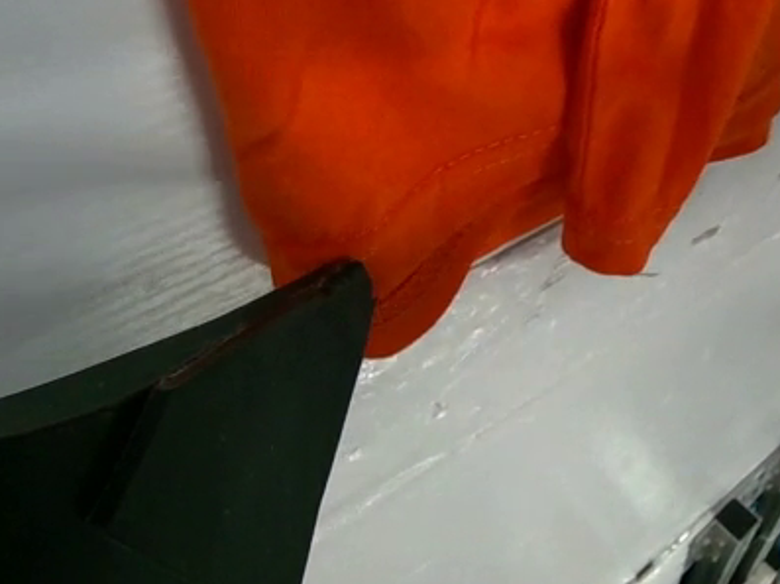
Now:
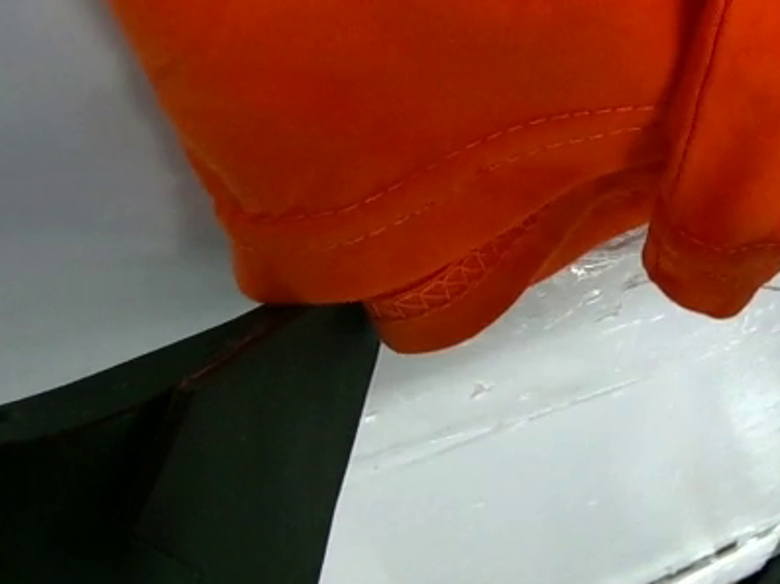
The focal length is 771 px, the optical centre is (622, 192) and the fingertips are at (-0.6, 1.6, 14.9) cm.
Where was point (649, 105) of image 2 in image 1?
[553, 126]
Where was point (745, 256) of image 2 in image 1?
[638, 225]
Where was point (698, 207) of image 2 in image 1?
[600, 193]
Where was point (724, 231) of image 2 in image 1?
[620, 207]
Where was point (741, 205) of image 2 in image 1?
[628, 186]
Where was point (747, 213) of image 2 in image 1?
[633, 191]
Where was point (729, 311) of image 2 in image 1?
[632, 272]
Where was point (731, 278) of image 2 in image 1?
[631, 243]
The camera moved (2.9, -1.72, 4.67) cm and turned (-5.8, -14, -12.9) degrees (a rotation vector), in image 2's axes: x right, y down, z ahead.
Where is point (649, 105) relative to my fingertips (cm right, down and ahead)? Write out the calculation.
Match in image 1: (553, 126)
Lens distortion: small
Corrected for the turn = (553, 126) rotated by (5.8, 14, 12.9) degrees = (767, 53)
Parallax in x = 767 − 649 = 118 px
Pixels from centre = 767 − 622 = 145 px
Depth = (focal length × move right − pixels from centre × move ahead) ÷ parallax = (771 × 2.9 − 145 × 4.67) ÷ 118 = (2235.9 − 677.15) ÷ 118 = 1558.75 ÷ 118 = 13.2 cm
Right of the camera = (x − centre x) × depth ÷ focal length = (649 − 622) × 13.2 ÷ 771 = 0.5 cm
Down from the camera = (y − centre y) × depth ÷ focal length = (105 − 192) × 13.2 ÷ 771 = -1.5 cm
Offset = (right, down, depth) − fingertips = (0.5, -1.5, 13.2) − (-0.6, 1.6, 14.9) = (1.1, -3.1, -1.7) cm
Between the fingers? no
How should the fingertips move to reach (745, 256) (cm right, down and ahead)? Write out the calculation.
Match in image 1: (638, 225)
Lens distortion: small
Corrected for the turn = (638, 225) rotated by (5.8, 14, 12.9) degrees = (831, 172)
Parallax in x = 831 − 745 = 86 px
Pixels from centre = 831 − 622 = 209 px
Depth = (focal length × move right − pixels from centre × move ahead) ÷ parallax = (771 × 2.9 − 209 × 4.67) ÷ 86 = (2235.9 − 976.03) ÷ 86 = 1259.87 ÷ 86 = 14.6 cm
Right of the camera = (x − centre x) × depth ÷ focal length = (745 − 622) × 14.6 ÷ 771 = 2.3 cm
Down from the camera = (y − centre y) × depth ÷ focal length = (256 − 192) × 14.6 ÷ 771 = 1.2 cm
Offset = (right, down, depth) − fingertips = (2.3, 1.2, 14.6) − (-0.6, 1.6, 14.9) = (2.9, -0.4, -0.3) cm
Between the fingers? maybe
